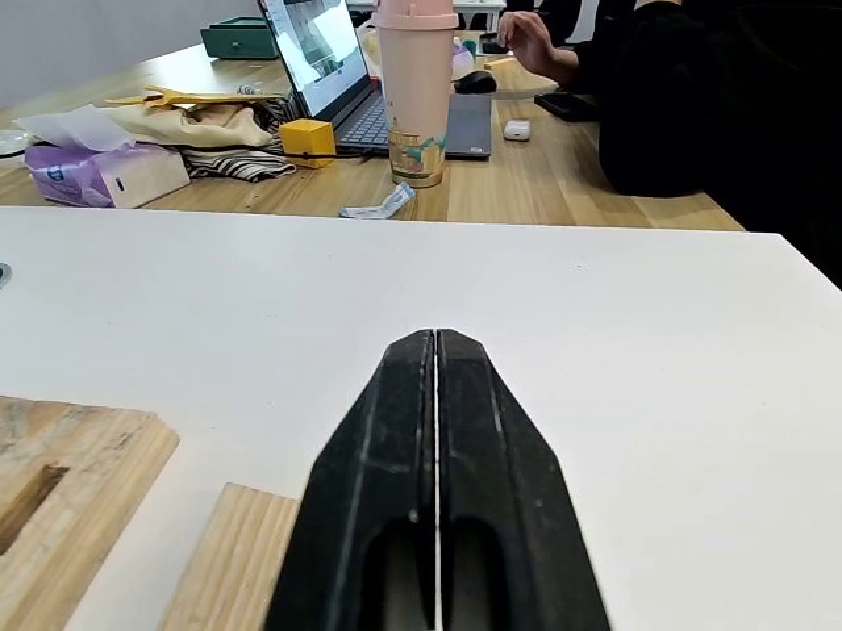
The tissue pack @ x=92, y=175: how wide?
a: 5.6 cm
b: 12.2 cm
a
How much distance separates the camera from the tissue pack @ x=92, y=175?
a: 28.5 cm
b: 40.2 cm
b
Depth reading at the cup @ x=417, y=79?
a: 19.4 cm
b: 9.1 cm
c: 41.3 cm
d: 88.0 cm
c
